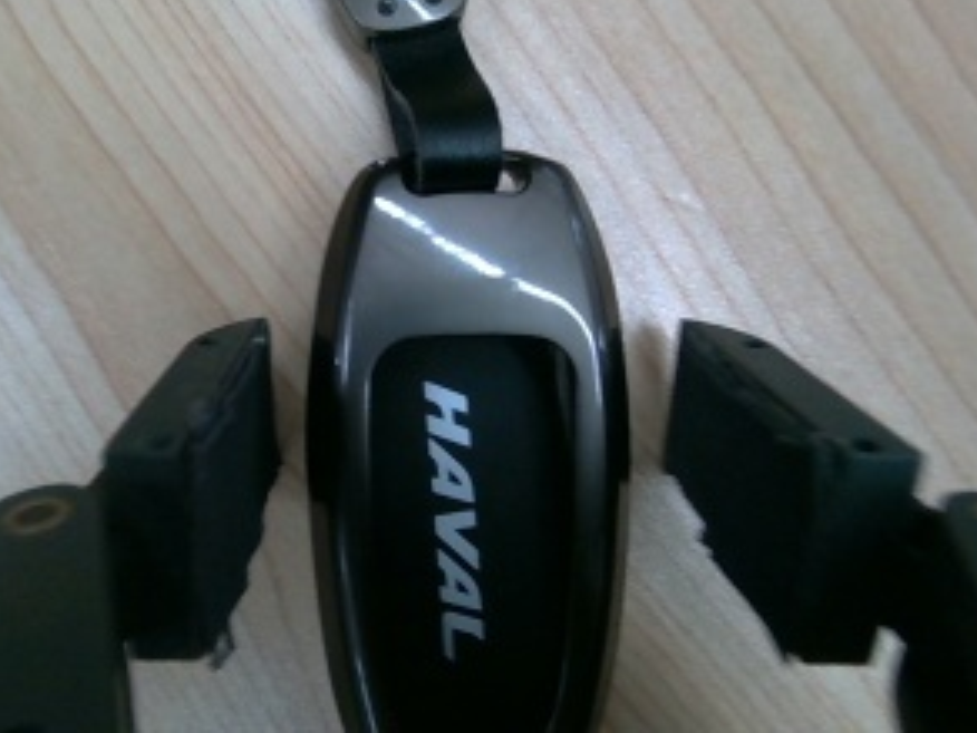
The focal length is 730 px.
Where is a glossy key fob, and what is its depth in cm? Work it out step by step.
Position in the image: (466, 396)
Edges: (309, 441), (624, 441)
Span in pixels = 624 − 309 = 315 px
Physical span ≈ 3.9 cm
Distance from the camera = focal length × physical span ÷ span in pixels = 730 × 3.9 ÷ 315 = 9.0 cm
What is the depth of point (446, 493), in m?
0.096
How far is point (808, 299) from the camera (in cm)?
10.9
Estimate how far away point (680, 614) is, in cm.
10.8
